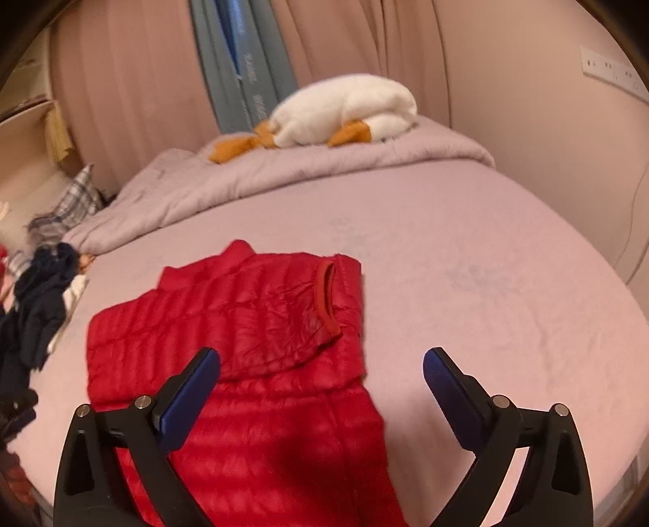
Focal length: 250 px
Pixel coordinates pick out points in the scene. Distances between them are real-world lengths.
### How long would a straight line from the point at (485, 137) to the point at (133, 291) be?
roughly 1.492 meters

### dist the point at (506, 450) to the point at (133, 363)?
Estimated: 0.331 meters.

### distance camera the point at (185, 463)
Roughly 0.162 meters from the viewpoint.

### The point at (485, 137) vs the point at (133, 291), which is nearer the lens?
The point at (133, 291) is the nearer one.

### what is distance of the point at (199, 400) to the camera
I'd say 0.082 meters.

